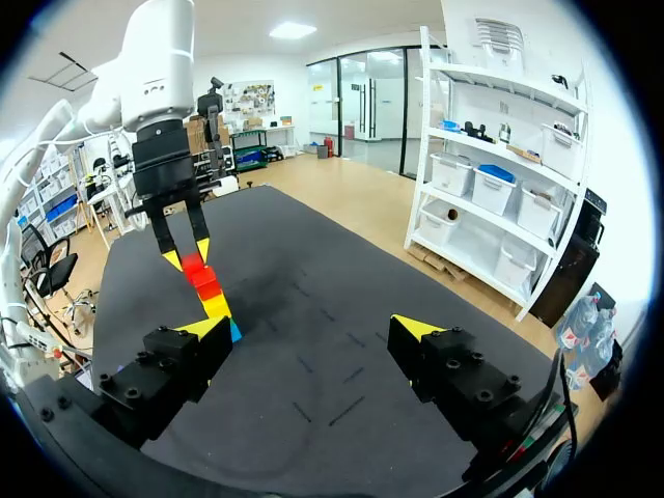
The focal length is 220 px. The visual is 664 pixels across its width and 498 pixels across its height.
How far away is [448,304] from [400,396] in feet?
0.662

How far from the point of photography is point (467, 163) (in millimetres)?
1122

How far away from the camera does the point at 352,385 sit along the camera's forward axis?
24.3 cm

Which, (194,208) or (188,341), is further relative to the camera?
(194,208)

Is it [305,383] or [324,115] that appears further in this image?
[324,115]

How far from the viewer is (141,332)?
11.24 inches

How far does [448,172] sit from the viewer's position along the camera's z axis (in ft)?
3.850

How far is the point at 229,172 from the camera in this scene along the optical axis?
130.39 inches

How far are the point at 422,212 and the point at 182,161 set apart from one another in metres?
1.521

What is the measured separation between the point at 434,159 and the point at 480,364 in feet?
4.852

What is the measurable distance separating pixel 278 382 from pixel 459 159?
156.3cm

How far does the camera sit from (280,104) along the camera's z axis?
12.042 ft

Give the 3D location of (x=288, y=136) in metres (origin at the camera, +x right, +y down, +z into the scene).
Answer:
(-0.600, -2.167, 4.121)

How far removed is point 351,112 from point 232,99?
2176 mm

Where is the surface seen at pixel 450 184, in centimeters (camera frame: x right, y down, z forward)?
(85.5, -37.3, 119.8)

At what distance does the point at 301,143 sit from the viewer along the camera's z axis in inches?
172.32

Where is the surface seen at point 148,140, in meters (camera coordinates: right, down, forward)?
(-0.183, -0.109, 0.165)

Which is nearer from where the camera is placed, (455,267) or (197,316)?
(197,316)

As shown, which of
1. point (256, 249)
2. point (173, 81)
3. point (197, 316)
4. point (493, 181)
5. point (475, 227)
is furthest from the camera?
point (475, 227)

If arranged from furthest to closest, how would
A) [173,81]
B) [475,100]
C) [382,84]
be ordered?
[382,84] → [475,100] → [173,81]

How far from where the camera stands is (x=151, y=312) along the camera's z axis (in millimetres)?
328

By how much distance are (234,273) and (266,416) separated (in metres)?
0.298

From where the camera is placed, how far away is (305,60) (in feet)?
11.212
